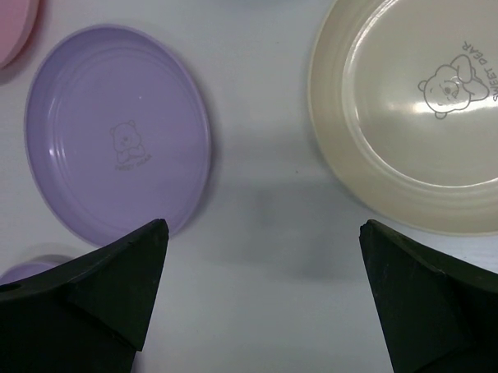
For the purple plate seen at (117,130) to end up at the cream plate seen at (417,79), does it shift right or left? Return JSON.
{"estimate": "right"}
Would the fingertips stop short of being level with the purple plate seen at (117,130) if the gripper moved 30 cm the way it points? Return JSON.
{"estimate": false}
